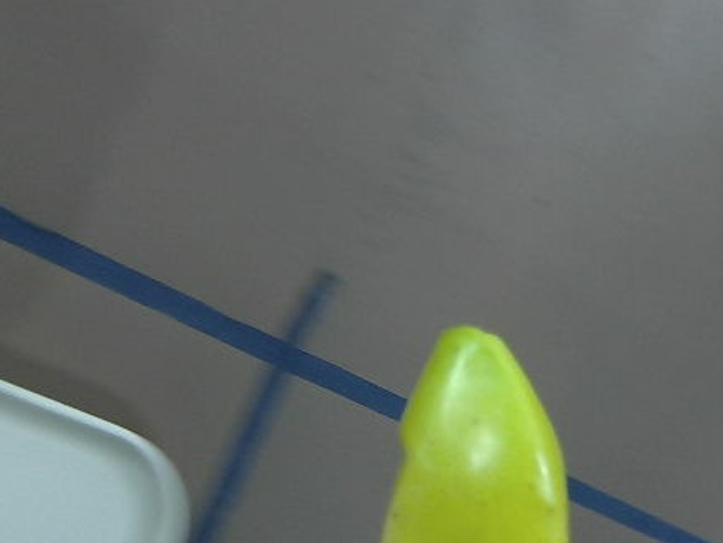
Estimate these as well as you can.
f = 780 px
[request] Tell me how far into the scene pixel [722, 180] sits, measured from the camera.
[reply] 0.40 m
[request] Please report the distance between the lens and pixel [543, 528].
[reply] 0.13 m
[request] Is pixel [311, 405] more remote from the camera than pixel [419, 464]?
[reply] yes
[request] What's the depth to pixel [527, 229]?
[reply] 0.36 m
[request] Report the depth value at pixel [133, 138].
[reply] 0.29 m
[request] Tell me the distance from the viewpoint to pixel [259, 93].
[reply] 0.31 m
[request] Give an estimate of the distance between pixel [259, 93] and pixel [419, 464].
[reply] 0.20 m
